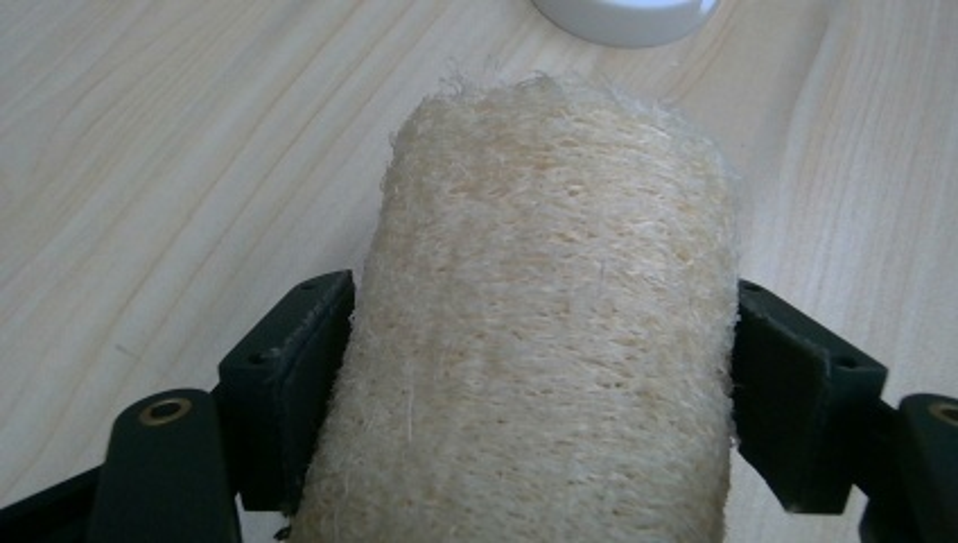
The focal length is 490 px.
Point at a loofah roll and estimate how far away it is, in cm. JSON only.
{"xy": [529, 421], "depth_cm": 5.6}
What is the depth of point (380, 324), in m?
0.068
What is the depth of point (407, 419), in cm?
5.9
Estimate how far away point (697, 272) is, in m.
0.068
